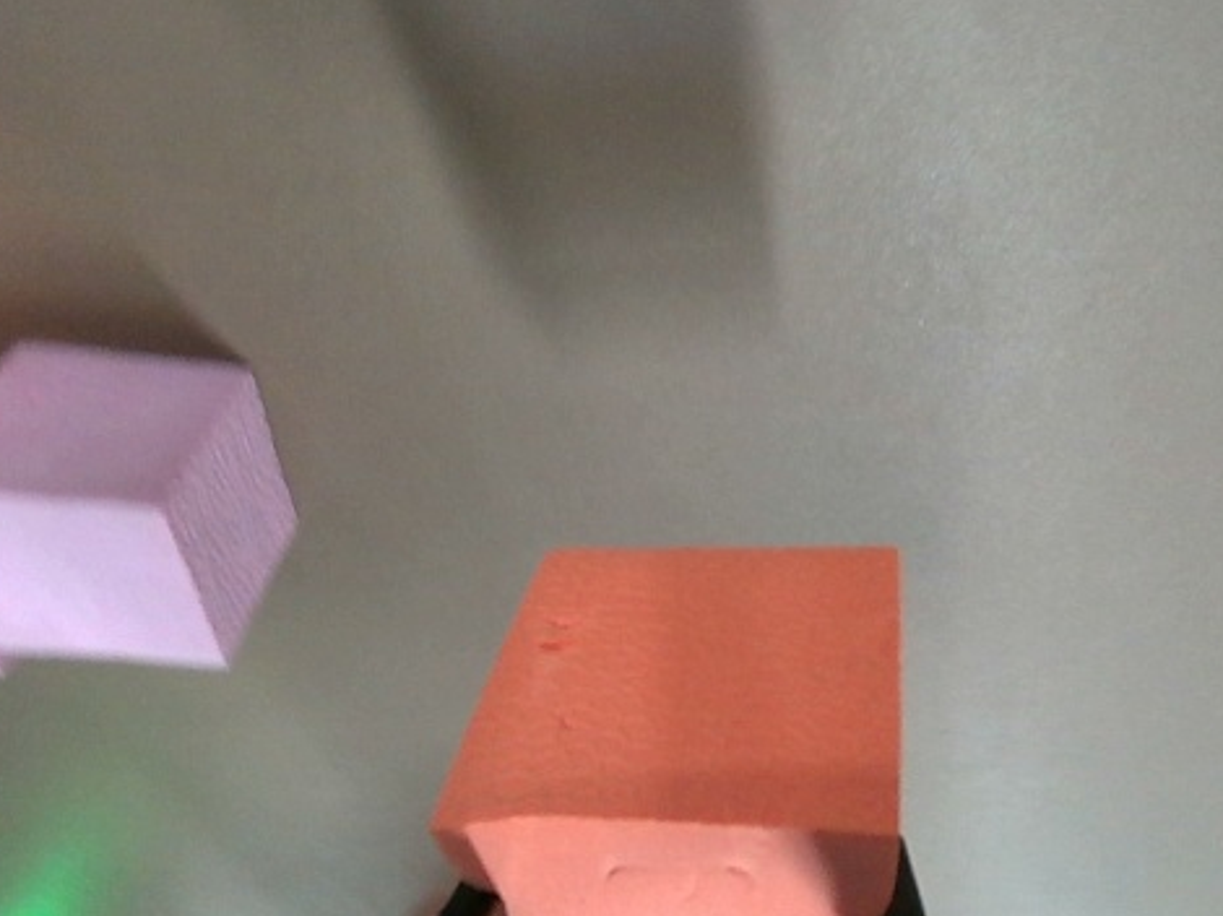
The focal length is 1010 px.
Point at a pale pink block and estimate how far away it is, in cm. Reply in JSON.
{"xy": [107, 513], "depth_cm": 23.6}
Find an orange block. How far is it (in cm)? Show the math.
Pixel: (667, 794)
Edges: (433, 824), (899, 824)
Span in pixels = 899 − 433 = 466 px
Actual span ≈ 5.6 cm
Distance = focal length × actual span ÷ span in pixels = 1010 × 5.6 ÷ 466 = 12.1 cm
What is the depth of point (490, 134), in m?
0.230
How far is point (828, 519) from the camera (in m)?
0.310
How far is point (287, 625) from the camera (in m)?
0.349
